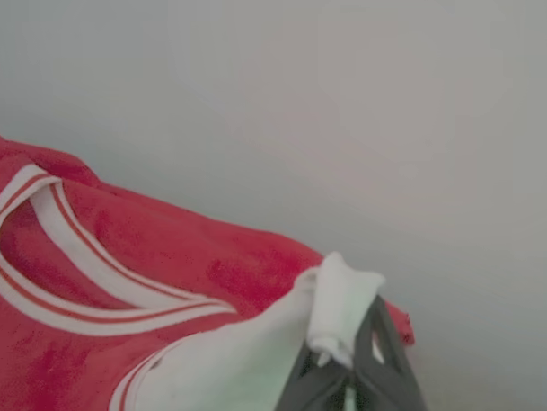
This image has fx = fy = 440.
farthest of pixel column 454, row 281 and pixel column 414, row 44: pixel column 454, row 281
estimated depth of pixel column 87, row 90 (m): 0.44
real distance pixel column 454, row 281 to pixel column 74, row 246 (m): 0.29
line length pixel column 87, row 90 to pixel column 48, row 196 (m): 0.18
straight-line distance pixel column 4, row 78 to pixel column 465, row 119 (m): 0.45
